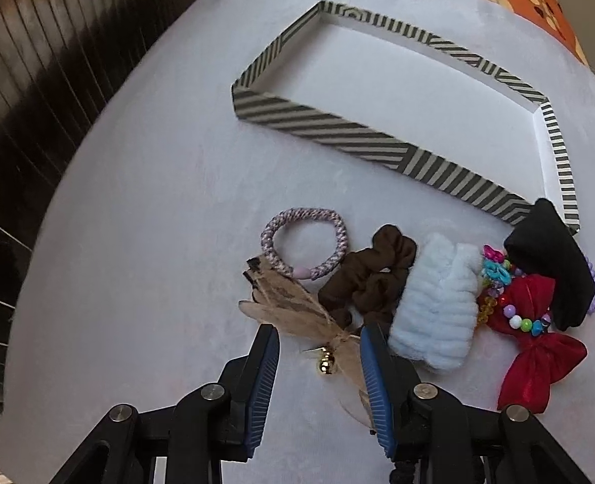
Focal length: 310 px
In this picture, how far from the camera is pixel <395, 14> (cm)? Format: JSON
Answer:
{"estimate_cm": 34.1}
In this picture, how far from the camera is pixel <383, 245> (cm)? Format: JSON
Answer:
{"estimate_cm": 18.0}
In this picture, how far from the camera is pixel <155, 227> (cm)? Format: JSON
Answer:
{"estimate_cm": 20.8}
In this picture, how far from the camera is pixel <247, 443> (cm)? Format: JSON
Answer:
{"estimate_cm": 6.4}
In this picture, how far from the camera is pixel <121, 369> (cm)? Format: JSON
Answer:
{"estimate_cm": 16.7}
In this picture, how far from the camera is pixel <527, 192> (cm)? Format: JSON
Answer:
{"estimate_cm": 25.0}
